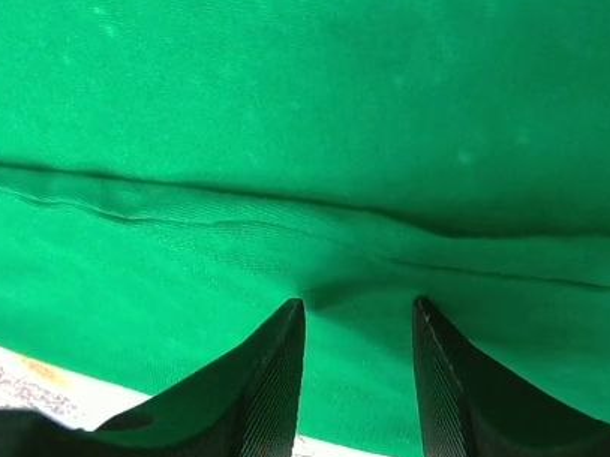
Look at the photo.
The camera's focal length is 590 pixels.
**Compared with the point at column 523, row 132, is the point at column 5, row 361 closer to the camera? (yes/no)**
No

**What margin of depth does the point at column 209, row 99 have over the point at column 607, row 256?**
Roughly 2.5 cm

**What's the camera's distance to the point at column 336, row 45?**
Roughly 10.7 cm

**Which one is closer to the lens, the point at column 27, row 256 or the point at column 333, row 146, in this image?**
The point at column 333, row 146

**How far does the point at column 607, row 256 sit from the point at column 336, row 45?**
Roughly 6.4 cm

